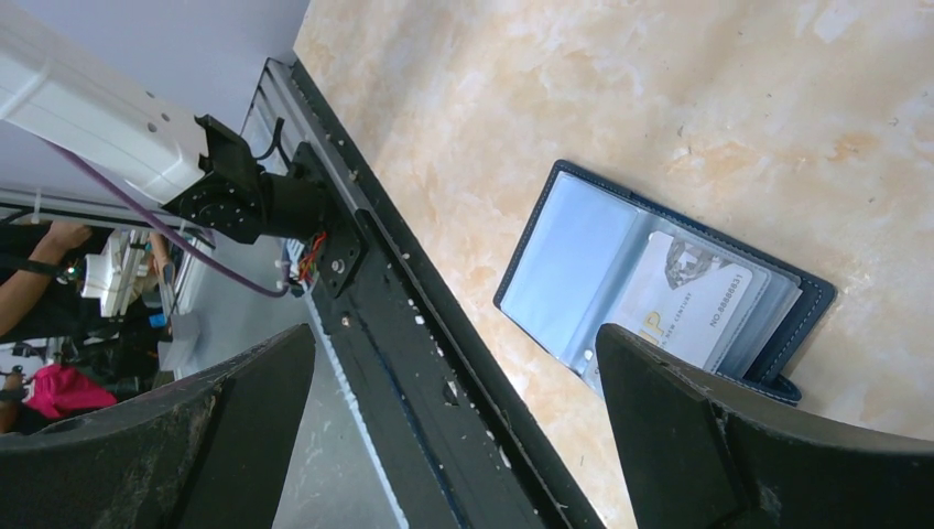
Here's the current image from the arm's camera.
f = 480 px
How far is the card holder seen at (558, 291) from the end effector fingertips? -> 140 millimetres
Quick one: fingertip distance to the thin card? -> 129 millimetres
